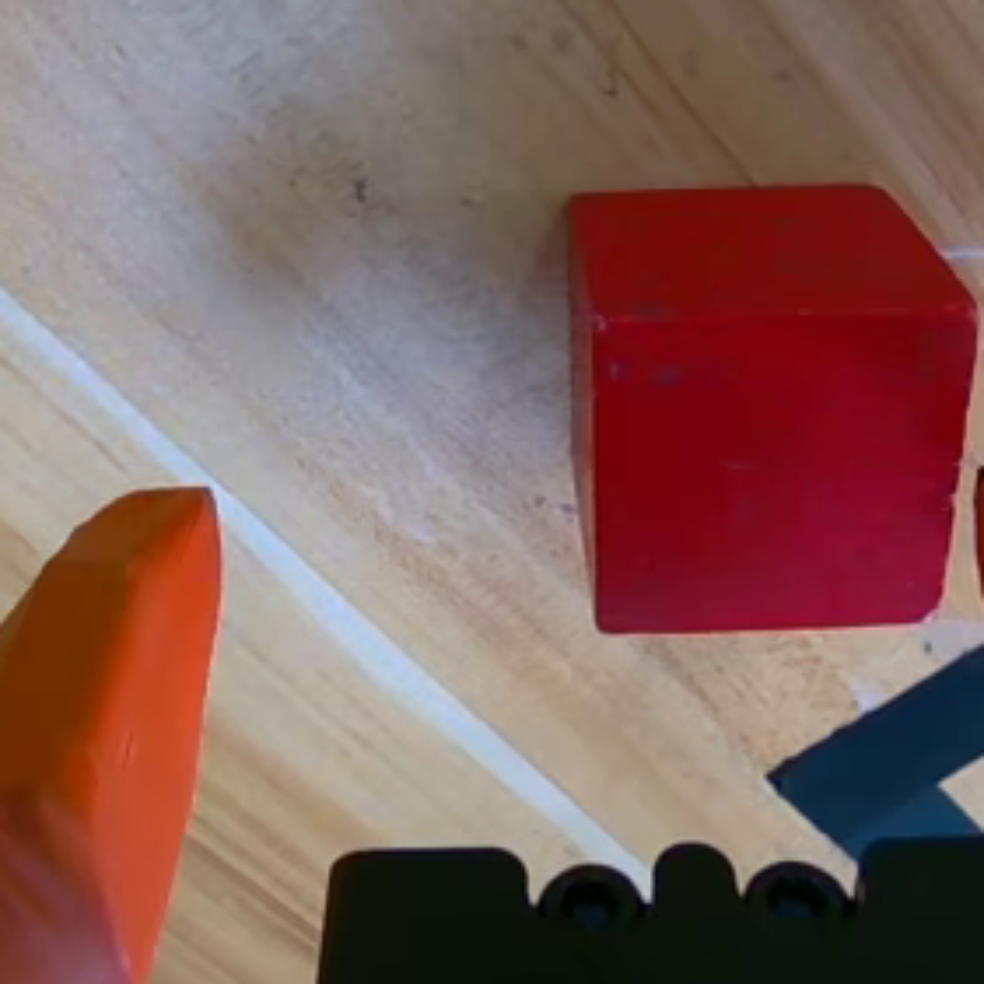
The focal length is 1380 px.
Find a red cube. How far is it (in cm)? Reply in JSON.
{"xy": [772, 337], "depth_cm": 14.0}
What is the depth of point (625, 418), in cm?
14.4
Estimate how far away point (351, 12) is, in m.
0.163
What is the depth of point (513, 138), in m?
0.171
